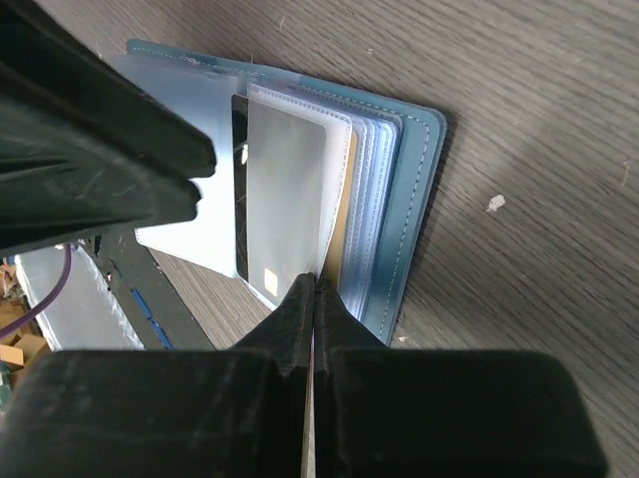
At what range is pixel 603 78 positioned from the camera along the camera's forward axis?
85 millimetres

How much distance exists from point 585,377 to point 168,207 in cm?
13.0

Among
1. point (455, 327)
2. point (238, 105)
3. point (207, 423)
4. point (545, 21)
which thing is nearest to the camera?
point (207, 423)

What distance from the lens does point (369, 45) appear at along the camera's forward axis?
123mm

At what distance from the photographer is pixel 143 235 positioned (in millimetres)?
210

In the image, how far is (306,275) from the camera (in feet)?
0.477

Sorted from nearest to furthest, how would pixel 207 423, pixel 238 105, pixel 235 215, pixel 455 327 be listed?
pixel 207 423 < pixel 455 327 < pixel 238 105 < pixel 235 215

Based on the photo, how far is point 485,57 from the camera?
10.1cm

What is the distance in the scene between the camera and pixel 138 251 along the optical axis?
30.5 cm

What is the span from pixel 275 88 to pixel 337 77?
0.072ft

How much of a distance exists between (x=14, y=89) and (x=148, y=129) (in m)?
0.047

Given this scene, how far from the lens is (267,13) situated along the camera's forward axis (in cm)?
15.0

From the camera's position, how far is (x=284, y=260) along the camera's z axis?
15.7 centimetres

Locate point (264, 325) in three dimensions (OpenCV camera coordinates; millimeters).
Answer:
(-13, 21, 96)

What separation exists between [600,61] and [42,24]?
0.519 ft

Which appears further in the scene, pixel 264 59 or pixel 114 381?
pixel 264 59

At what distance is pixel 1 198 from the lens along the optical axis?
0.381ft

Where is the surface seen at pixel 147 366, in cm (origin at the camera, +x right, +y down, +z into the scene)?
(-1.5, 1.1, 3.4)

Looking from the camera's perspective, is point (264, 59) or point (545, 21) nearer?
point (545, 21)

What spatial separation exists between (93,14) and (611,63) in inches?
11.58

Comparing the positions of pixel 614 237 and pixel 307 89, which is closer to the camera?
pixel 614 237

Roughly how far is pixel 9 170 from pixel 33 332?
400.3cm

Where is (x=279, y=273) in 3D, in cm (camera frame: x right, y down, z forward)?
(-1.7, 1.4, 16.3)
